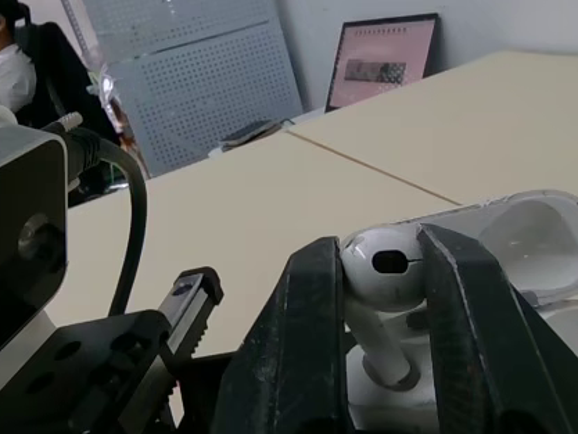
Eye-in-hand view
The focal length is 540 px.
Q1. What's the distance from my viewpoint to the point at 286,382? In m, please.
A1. 0.063 metres.

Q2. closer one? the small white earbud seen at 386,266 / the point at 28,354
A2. Pretty sure it's the small white earbud seen at 386,266.

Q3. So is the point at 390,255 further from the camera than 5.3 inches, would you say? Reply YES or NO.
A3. NO

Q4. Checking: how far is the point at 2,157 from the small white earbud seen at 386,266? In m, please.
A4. It's about 0.071 metres.

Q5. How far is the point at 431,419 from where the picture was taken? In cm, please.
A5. I'd say 9.5 centimetres.

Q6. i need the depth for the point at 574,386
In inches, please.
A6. Around 2.4 inches.

